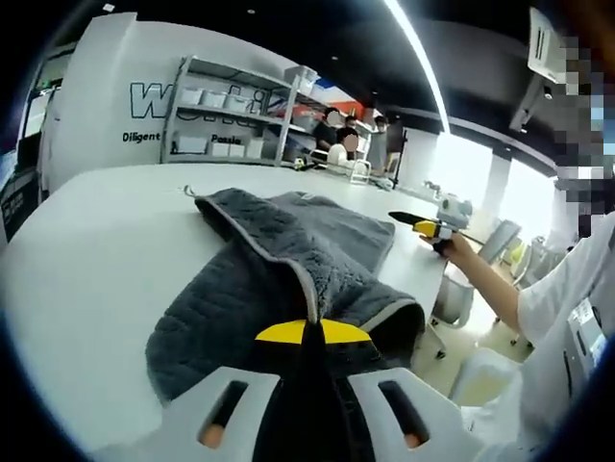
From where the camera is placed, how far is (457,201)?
37.5 cm

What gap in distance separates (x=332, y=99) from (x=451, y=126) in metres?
3.494

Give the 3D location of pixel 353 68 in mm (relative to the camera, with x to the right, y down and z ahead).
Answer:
(781, -3001, 2842)

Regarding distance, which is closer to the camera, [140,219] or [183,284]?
[183,284]

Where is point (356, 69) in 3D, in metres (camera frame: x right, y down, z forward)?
(0.860, -3.011, 2.867)

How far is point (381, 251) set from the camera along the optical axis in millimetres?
339

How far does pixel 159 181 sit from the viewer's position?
0.499 metres

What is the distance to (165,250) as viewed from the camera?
20.6 centimetres

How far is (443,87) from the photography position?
2.604 m

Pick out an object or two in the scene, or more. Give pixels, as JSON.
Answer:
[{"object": "white table", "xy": [86, 242]}]

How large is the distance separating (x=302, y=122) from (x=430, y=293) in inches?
127.02

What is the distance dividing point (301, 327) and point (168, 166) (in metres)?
1.021

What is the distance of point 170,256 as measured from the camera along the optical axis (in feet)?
0.659

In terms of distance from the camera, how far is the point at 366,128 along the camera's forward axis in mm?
4052

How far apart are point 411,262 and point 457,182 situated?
5723 mm

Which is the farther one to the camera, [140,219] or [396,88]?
[396,88]

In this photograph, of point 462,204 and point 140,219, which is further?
point 462,204

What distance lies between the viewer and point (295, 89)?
2309 mm
